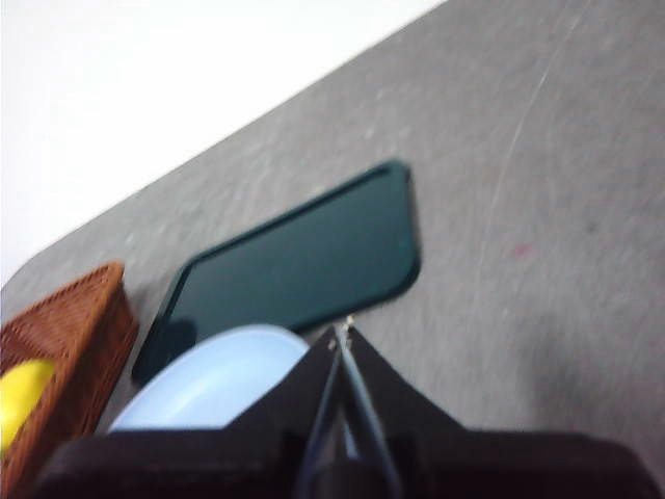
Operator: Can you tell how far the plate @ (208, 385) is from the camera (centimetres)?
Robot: About 32 centimetres
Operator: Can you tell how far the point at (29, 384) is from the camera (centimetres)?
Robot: About 39 centimetres
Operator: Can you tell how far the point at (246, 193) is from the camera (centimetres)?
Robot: About 56 centimetres
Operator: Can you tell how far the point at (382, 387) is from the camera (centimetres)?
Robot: About 9 centimetres
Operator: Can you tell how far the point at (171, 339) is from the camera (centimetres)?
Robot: About 41 centimetres
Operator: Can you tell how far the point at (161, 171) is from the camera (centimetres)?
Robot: About 85 centimetres
